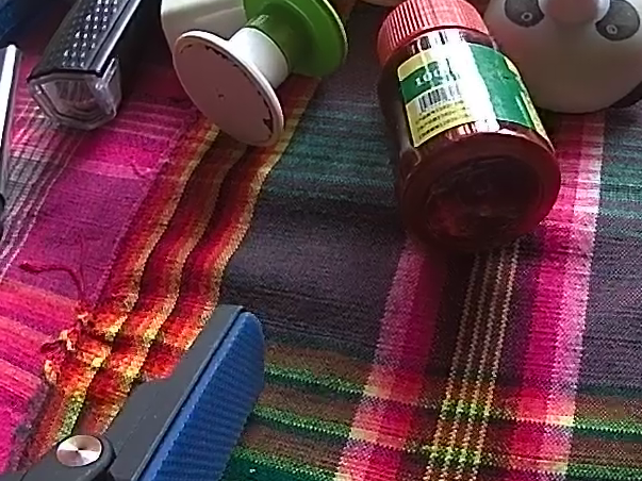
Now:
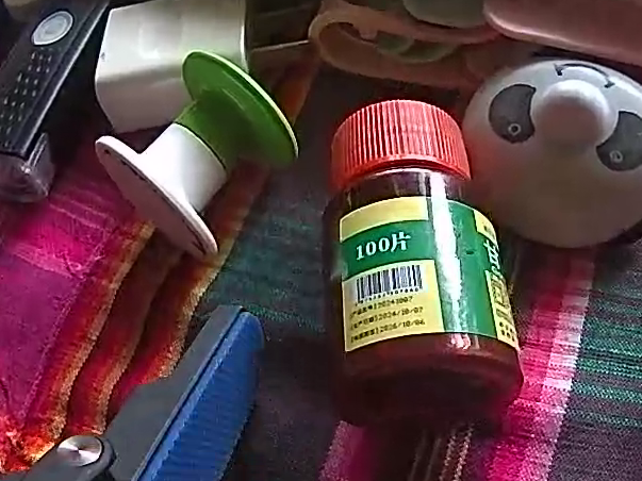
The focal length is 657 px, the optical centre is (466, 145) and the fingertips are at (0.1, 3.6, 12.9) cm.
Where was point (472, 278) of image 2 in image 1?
[506, 94]
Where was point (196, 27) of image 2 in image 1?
out of view
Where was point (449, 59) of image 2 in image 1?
out of view
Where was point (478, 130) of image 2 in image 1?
[497, 21]
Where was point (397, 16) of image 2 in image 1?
out of view
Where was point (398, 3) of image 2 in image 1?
out of view
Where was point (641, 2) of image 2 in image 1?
out of view
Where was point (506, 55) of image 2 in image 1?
out of view
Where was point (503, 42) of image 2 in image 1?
out of view
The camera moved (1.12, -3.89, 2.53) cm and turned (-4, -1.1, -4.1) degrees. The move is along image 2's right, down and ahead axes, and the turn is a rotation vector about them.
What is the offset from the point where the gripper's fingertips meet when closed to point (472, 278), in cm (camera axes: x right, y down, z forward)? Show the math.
Match in image 1: (506, 94)
Lens distortion: small
Without the rotation = (506, 94) rotated by (4, 1.1, 4.1) degrees = (524, 51)
Parallax in y = 51 - 278 = -227 px
Pixels from centre = 51 - 145 = -94 px
Depth = (focal length · move down - pixels from centre · move ahead) / parallax = (657 · (-3.89) - (-94) · 2.53) / (-227) = (-2555.73 - (-237.82)) / (-227) = -2317.91 / (-227) = 10.2 cm
Right of the camera = (x - centre x) · depth / focal length = (472 - 466) · 10.2 / 657 = 0.1 cm
Down from the camera = (y - centre y) · depth / focal length = (278 - 145) · 10.2 / 657 = 2.1 cm
Offset = (right, down, depth) - fingertips = (0.1, 2.1, 10.2) - (0.1, 3.6, 12.9) = (0.0, -1.5, -2.7) cm
Is that point where the fingertips would close? no
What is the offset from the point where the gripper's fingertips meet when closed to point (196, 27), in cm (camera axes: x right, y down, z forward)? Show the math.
Match in image 1: out of view, so can't triangulate
Estimated depth ≈ 15.1 cm
Right of the camera ≈ -6.7 cm
Down from the camera ≈ -2.9 cm
Offset = (right, down, depth) - fingertips = (-6.7, -2.9, 15.1) - (0.1, 3.6, 12.9) = (-6.8, -6.5, 2.2) cm
Is that point where the fingertips would close? no
